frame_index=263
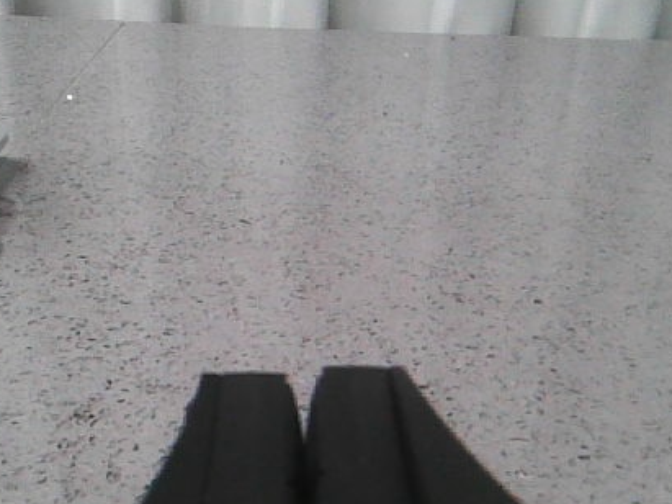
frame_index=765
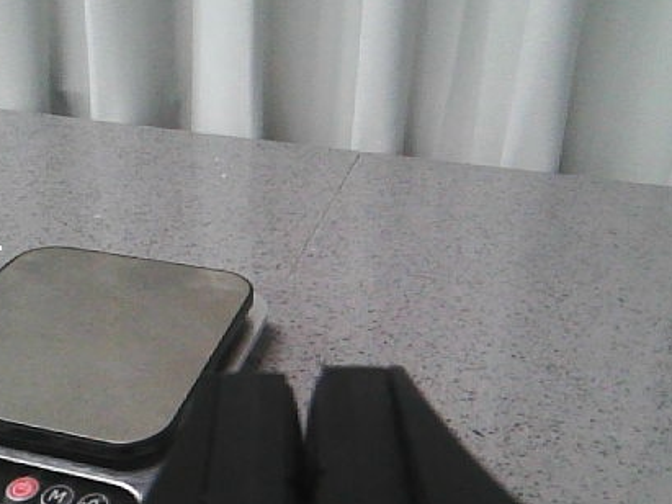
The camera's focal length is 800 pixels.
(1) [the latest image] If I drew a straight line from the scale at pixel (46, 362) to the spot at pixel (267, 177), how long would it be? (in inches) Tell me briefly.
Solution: The distance is about 13.1 inches.
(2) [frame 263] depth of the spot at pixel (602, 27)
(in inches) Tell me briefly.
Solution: Somewhere near 27.1 inches.
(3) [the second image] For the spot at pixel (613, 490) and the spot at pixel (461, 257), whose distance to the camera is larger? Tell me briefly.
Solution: The spot at pixel (461, 257) is farther.
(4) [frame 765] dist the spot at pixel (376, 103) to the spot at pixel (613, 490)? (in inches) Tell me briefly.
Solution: ~17.0 inches
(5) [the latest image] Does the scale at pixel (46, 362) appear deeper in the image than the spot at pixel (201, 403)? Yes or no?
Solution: Yes
